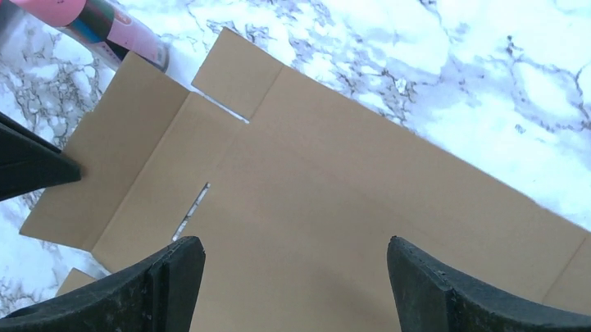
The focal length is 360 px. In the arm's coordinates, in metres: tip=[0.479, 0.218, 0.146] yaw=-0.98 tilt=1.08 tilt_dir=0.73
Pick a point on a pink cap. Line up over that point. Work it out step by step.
Pink cap: at (52, 15)
Where the gripper would land: (342, 254)
Offset right in the image ≈ -0.176 m
Offset up in the image ≈ 0.159 m
Image right, in the arm's axes = (cos(yaw), sin(yaw)) = (cos(-0.98), sin(-0.98)) = (0.557, -0.830)
Image up, in the arm's axes = (-sin(yaw), cos(yaw)) = (0.830, 0.557)
Move = offset right * image right + offset up * image up = -0.176 * (0.557, -0.830) + 0.159 * (0.830, 0.557) = (0.034, 0.235) m
Goal = tip + move = (0.479, 0.218) + (0.034, 0.235) = (0.513, 0.453) m
Distance to move = sqrt(0.034^2 + 0.235^2) = 0.237 m
Already lined up (within 0.02 m)? 0.237 >= 0.02, so no
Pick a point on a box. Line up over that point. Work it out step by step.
Box: at (329, 182)
Where the gripper would land: (342, 254)
Offset right in the image ≈ -0.009 m
Offset up in the image ≈ 0.057 m
Image right, in the arm's axes = (cos(yaw), sin(yaw)) = (cos(-0.98), sin(-0.98)) = (0.557, -0.830)
Image up, in the arm's axes = (-sin(yaw), cos(yaw)) = (0.830, 0.557)
Move = offset right * image right + offset up * image up = -0.009 * (0.557, -0.830) + 0.057 * (0.830, 0.557) = (0.042, 0.039) m
Goal = tip + move = (0.479, 0.218) + (0.042, 0.039) = (0.521, 0.257) m
Distance to move = sqrt(0.042^2 + 0.039^2) = 0.057 m
Already lined up (within 0.02 m)? 0.057 >= 0.02, so no
